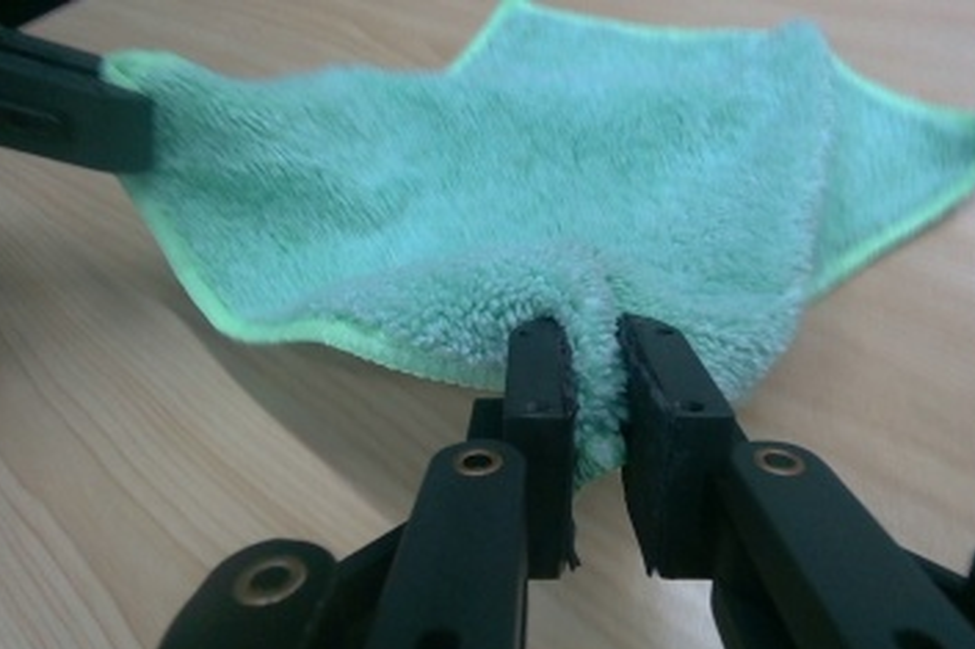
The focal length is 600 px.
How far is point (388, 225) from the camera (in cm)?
20.5
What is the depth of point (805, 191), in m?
0.182
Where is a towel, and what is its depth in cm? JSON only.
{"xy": [664, 172], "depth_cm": 20.7}
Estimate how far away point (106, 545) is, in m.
0.163
